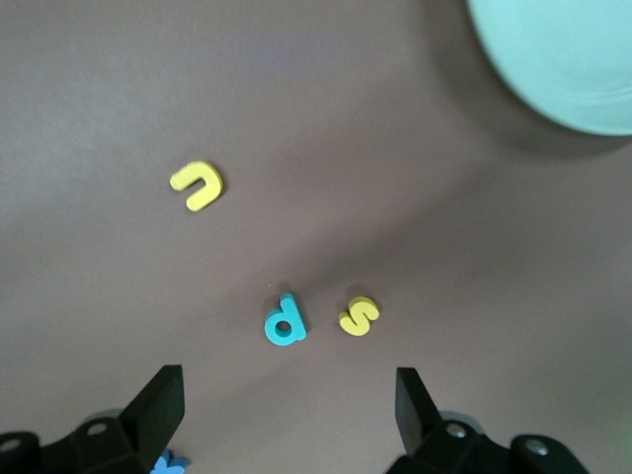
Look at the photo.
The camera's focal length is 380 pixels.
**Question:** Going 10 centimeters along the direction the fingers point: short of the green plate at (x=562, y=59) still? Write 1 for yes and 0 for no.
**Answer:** 0

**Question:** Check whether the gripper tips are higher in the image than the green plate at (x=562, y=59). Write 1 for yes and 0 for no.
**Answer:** 0.

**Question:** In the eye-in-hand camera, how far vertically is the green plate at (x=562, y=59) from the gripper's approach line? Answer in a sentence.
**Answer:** From the hand camera's perspective, the green plate at (x=562, y=59) is offset from the gripper centerline by 15.3 centimeters up.

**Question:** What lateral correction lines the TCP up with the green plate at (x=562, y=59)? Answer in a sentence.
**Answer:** Centering the tool tip on the green plate at (x=562, y=59) calls for a sideways translation of 14.7 centimeters to the right.

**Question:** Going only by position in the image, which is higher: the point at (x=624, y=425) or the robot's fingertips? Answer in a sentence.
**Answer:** In the image, the robot's fingertips appear higher than the point at (x=624, y=425).

